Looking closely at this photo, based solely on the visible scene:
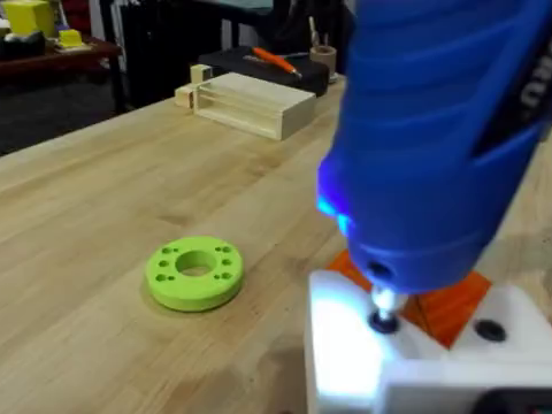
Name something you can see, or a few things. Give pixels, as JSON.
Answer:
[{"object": "holder", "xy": [430, 352]}]

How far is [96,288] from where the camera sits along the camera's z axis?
388mm

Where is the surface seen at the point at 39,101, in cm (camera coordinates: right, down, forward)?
(-157.0, -69.9, 284.7)

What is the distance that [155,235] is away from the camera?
0.456m

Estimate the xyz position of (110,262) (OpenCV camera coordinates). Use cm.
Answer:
(-16.2, 5.5, 41.7)

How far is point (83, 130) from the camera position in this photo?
2.195 ft

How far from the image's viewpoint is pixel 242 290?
39.4 cm

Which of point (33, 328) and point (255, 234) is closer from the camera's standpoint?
point (33, 328)

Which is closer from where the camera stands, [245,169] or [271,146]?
[245,169]

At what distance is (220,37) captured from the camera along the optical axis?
250.7 centimetres

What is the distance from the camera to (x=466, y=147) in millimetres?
90

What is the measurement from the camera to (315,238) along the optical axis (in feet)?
1.532

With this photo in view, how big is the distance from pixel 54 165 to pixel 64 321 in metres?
0.292

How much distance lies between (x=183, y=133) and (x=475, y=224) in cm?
62.2

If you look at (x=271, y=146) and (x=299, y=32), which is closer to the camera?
(x=271, y=146)

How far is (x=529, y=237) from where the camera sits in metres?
0.491

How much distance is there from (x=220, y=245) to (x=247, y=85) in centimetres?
41.2

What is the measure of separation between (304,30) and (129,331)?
1.547 m
